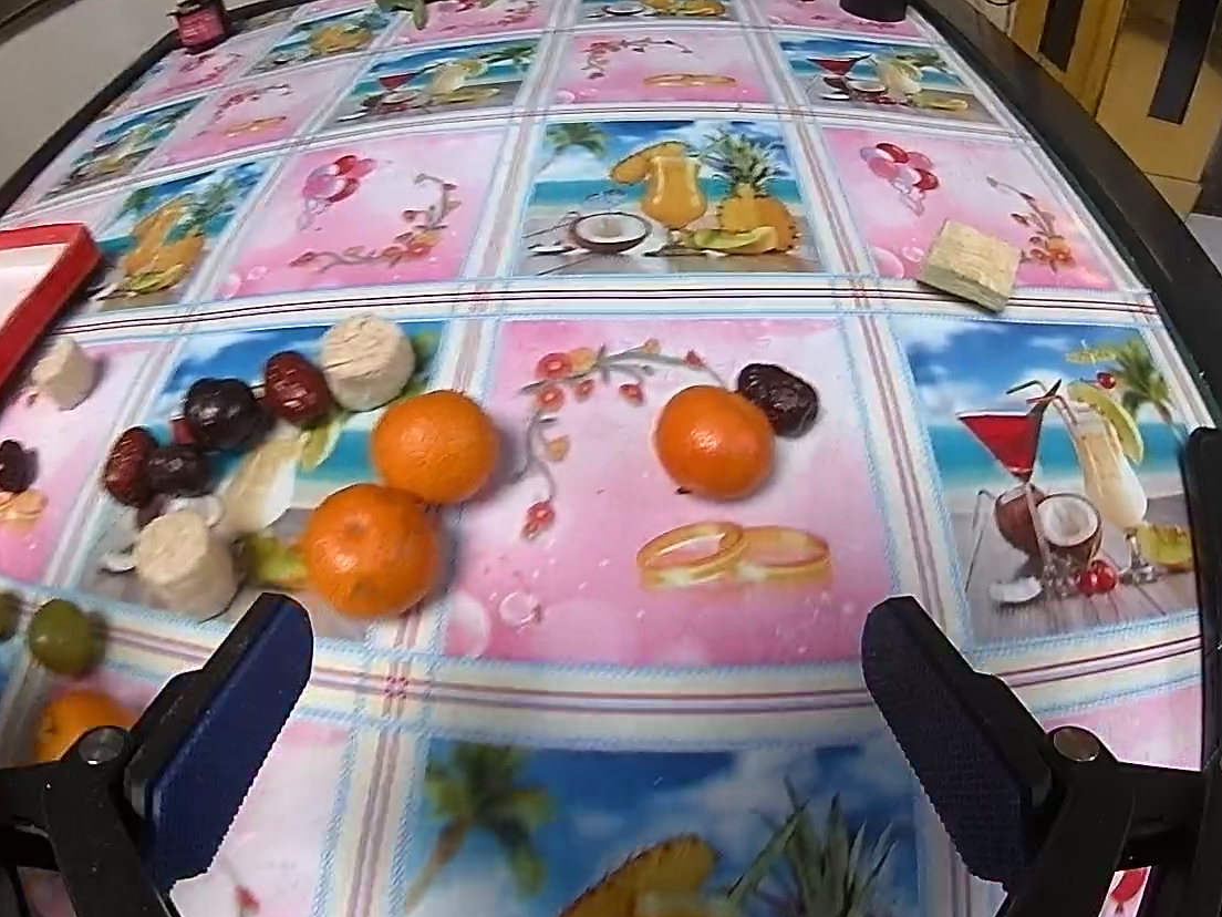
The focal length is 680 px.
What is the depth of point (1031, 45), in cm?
113.7
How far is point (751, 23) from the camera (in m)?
0.437
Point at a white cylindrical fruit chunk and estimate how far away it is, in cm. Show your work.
Position in the image: (365, 351)
Opposite edges: (327, 381), (408, 340)
Apparent size = √((408 − 327)² + (381 − 340)²) = 91 px
Real size ≈ 3.1 cm
Depth = focal length × real size ÷ apparent size = 680 × 3.1 ÷ 91 = 23.2 cm
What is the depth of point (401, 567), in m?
0.166
